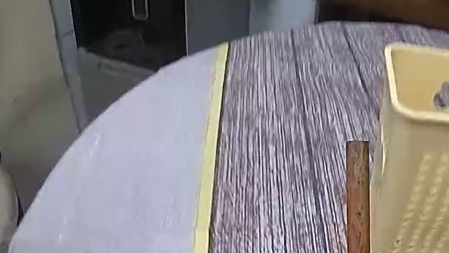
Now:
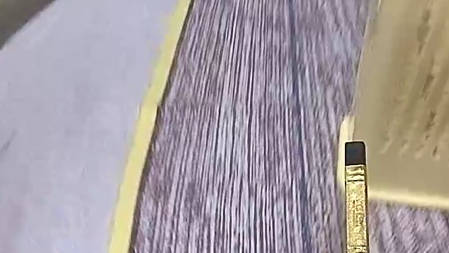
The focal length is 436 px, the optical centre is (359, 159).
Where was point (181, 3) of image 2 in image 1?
[211, 127]
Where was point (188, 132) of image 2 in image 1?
[237, 251]
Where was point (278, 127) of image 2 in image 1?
[308, 243]
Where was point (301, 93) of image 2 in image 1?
[322, 211]
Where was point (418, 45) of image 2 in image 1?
[411, 201]
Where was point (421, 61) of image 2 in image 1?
[414, 211]
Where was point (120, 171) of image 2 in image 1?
out of view
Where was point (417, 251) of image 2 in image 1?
out of view
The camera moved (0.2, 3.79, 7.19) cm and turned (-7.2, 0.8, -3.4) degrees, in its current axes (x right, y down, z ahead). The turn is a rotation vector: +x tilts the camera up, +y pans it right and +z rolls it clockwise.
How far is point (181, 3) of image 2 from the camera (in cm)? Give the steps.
In image 1: (211, 127)
Lens distortion: too large to triangulate
Depth by eye ≈ 32.6 cm
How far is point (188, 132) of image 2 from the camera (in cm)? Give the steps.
In image 1: (237, 251)
Lens distortion: too large to triangulate
Depth by eye ≈ 23.5 cm
